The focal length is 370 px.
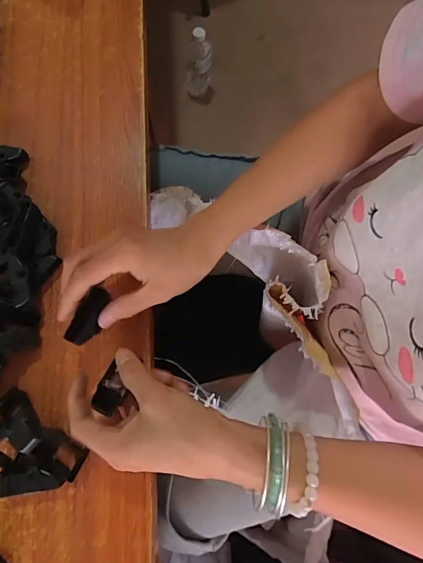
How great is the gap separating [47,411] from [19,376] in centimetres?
4.0

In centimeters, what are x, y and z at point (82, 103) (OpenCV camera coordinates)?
(-14.2, -19.6, 36.9)

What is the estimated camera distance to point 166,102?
0.99 m

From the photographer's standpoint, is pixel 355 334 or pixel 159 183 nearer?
pixel 355 334

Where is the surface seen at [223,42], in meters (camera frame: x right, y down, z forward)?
(0.038, -0.782, 1.114)

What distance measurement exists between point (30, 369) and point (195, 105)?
933mm

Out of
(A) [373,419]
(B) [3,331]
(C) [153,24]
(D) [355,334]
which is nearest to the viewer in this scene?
(B) [3,331]

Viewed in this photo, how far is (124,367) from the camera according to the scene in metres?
0.29

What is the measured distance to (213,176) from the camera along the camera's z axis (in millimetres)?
511

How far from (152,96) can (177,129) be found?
0.387 ft

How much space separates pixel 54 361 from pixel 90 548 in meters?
0.14

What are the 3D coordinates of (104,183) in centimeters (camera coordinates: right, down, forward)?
(-11.2, -10.2, 36.1)

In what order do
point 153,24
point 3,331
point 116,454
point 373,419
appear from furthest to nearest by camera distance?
point 153,24 > point 373,419 > point 3,331 > point 116,454

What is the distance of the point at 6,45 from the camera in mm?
374

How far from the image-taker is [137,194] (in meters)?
0.36

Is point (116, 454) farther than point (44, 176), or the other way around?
point (44, 176)

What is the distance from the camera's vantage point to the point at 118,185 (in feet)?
1.19

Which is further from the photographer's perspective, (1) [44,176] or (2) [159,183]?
(2) [159,183]

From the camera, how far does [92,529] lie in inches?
12.46

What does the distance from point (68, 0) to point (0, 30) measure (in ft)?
0.29

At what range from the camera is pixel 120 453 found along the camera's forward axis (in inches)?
10.23

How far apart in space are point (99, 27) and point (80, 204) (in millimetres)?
223

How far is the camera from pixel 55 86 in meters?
0.37
